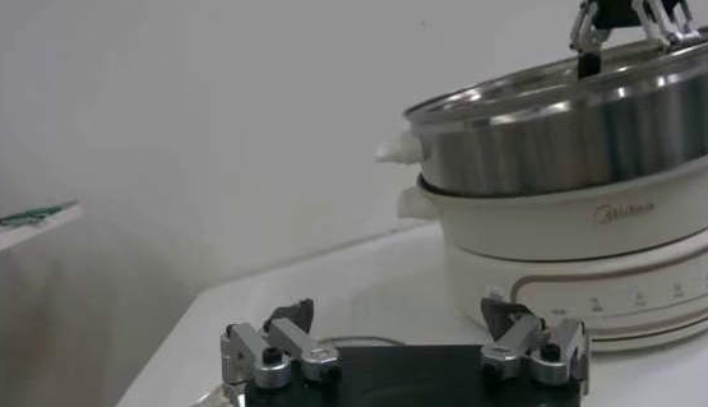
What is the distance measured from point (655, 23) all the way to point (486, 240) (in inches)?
9.58

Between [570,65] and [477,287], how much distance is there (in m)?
0.308

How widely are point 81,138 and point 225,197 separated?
0.843ft

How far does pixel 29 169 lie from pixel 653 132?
0.893 m

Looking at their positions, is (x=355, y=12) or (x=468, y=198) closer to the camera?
(x=468, y=198)

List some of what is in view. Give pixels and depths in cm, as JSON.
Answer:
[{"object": "steamer", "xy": [588, 123], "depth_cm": 26.6}]

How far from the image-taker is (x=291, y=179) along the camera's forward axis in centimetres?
73.7

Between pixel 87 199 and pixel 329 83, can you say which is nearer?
pixel 329 83

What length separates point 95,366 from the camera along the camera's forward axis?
0.835 meters

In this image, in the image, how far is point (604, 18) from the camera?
40.9 cm

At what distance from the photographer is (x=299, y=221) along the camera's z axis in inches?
29.72

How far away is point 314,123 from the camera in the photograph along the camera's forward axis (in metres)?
0.713

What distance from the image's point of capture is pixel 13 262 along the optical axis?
0.787 metres

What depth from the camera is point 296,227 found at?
75.8 cm

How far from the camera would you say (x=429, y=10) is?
0.663 meters

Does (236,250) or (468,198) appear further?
(236,250)

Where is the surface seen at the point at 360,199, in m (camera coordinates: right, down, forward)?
(0.012, -0.006, 0.742)

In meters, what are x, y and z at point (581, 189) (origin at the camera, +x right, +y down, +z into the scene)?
(0.154, -0.009, 0.277)
